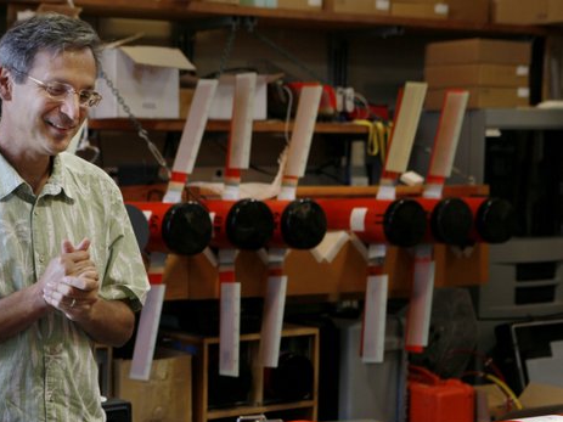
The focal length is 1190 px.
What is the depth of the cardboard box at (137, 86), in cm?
401.2
